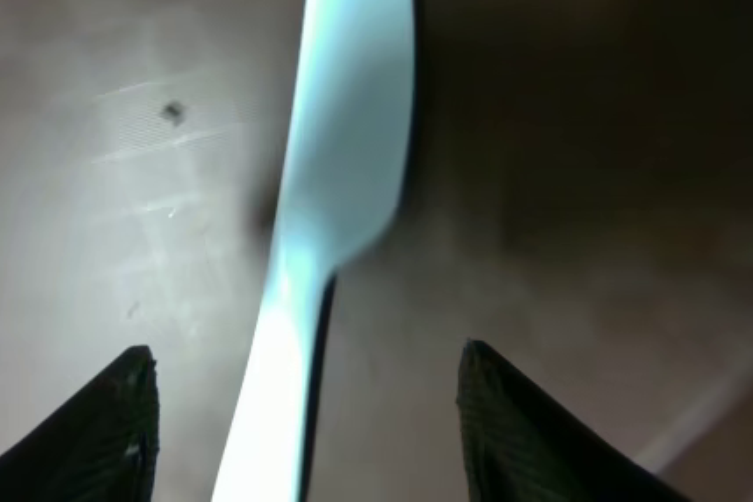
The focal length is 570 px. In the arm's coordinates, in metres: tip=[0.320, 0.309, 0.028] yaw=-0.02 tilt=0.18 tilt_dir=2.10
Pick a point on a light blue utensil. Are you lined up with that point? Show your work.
Light blue utensil: pixel (353, 104)
Spot straight below the gripper: (324, 305)
Offset right in the image ≈ 0.005 m
Offset up in the image ≈ 0.044 m
Image right, in the arm's axes = (cos(yaw), sin(yaw)) = (cos(-0.02), sin(-0.02)) = (1.000, -0.020)
Image up, in the arm's axes = (-sin(yaw), cos(yaw)) = (0.020, 1.000)
Move = offset right × image right + offset up × image up = 0.005 × (1.000, -0.020) + 0.044 × (0.020, 1.000) = (0.006, 0.044) m
Goal = tip + move = (0.320, 0.309) + (0.006, 0.044) = (0.326, 0.353) m
Length of the move = √(0.006² + 0.044²) = 0.044 m
Lined up (within 0.02 m)? 0.044 ≥ 0.02, so no
